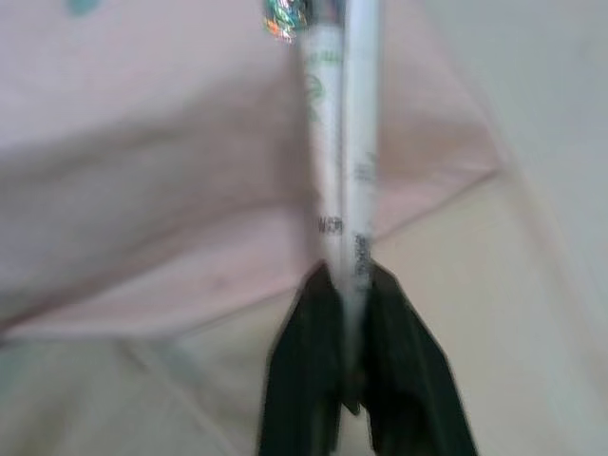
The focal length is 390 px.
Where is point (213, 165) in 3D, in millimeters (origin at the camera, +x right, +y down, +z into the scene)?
(-46, -29, 196)

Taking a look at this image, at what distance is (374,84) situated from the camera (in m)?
0.089

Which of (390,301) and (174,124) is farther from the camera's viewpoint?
(174,124)

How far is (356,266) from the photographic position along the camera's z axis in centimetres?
8.4

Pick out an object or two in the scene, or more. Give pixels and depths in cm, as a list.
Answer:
- flat white wrapper (337, 142): 8.7 cm

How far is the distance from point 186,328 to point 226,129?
108 millimetres

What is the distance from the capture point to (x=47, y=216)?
17.6 centimetres

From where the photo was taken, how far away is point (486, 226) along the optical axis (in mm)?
224

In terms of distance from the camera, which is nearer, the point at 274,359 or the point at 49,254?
the point at 274,359

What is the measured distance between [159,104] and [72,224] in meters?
0.076

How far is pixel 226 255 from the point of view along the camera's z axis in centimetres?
21.7

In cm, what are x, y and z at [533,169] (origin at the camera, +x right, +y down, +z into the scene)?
(14.3, -3.4, 24.3)

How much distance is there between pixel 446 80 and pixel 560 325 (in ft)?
0.460

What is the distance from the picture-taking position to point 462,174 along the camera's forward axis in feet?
0.792

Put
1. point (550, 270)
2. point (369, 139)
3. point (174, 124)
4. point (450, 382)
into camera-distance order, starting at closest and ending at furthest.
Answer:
point (450, 382) < point (369, 139) < point (174, 124) < point (550, 270)

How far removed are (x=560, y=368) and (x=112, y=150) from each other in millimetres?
226

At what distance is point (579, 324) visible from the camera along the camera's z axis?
0.194 m

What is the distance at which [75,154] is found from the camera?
160 millimetres
